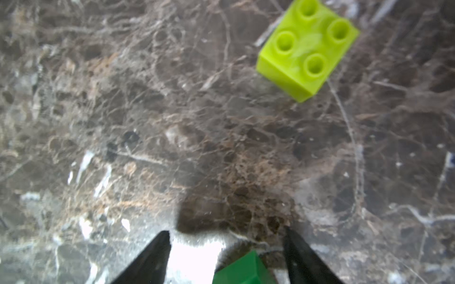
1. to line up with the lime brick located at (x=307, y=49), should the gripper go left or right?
right
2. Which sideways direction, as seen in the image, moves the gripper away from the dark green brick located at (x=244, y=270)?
left
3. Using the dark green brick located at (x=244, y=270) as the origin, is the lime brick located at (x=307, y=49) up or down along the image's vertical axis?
up
